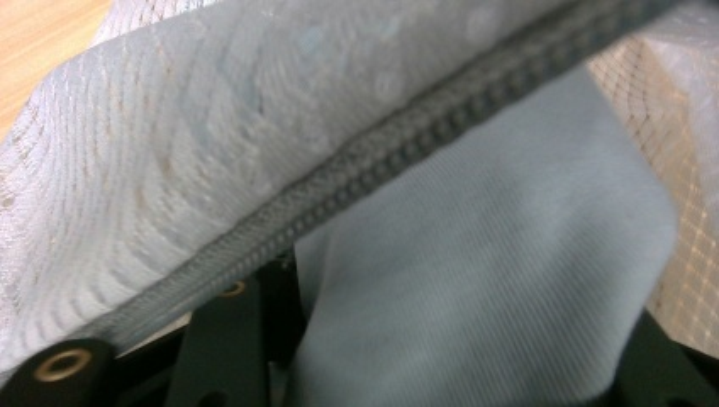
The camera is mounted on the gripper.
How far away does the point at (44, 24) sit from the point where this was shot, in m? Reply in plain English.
From the viewpoint of this photo, the point at (44, 24) is 0.179 meters away.

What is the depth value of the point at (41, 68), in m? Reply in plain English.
The camera is separated from the point at (41, 68) by 0.170 meters.

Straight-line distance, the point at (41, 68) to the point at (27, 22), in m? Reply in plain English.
As the crow flies, the point at (41, 68) to the point at (27, 22) is 0.030 meters.

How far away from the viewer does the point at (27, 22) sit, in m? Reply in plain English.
The point at (27, 22) lies at roughly 0.179 meters from the camera.

